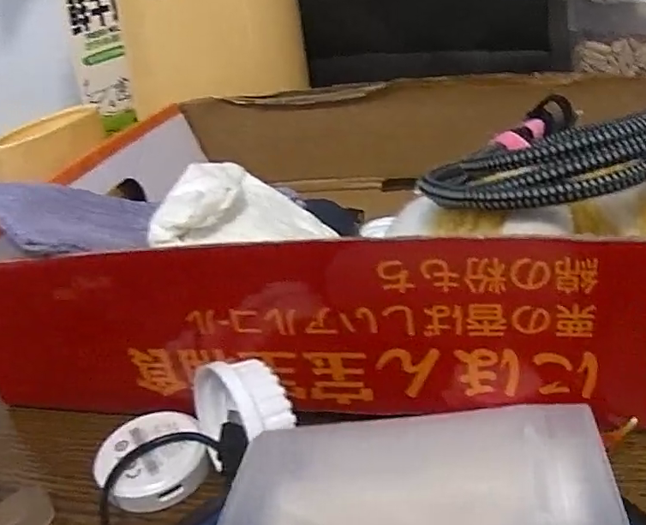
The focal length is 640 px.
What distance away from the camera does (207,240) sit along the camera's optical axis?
226mm

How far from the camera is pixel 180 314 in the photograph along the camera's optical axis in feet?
0.65

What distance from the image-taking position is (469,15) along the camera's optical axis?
493 millimetres

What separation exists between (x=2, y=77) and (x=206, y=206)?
0.76 metres

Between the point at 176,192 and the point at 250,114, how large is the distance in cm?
17.1

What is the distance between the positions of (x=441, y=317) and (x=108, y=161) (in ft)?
0.77

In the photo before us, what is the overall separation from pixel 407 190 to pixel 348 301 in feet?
0.73

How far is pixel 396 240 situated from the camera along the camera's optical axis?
0.546ft

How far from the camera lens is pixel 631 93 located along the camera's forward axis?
332 millimetres

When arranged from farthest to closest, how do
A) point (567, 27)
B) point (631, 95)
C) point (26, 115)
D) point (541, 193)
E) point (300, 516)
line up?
1. point (26, 115)
2. point (567, 27)
3. point (631, 95)
4. point (541, 193)
5. point (300, 516)

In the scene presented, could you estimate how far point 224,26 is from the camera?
42.6 centimetres

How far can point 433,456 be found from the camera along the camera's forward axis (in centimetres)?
11.4

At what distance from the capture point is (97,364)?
8.73 inches

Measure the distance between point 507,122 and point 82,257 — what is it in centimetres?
26.2

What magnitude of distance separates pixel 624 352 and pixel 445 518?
0.10 metres

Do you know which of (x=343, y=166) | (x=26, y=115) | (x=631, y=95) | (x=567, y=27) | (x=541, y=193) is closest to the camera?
(x=541, y=193)

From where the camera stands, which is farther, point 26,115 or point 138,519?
point 26,115

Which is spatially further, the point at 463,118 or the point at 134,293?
the point at 463,118

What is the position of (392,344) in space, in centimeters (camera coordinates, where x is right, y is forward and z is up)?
(2.0, 18.4, -2.4)

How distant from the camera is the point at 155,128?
0.38 metres

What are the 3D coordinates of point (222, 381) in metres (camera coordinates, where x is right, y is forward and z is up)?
(-0.031, 0.188, -0.035)

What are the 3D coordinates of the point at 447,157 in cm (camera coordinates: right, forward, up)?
(7.5, 38.6, 6.6)

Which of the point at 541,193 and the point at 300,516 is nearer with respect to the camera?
the point at 300,516
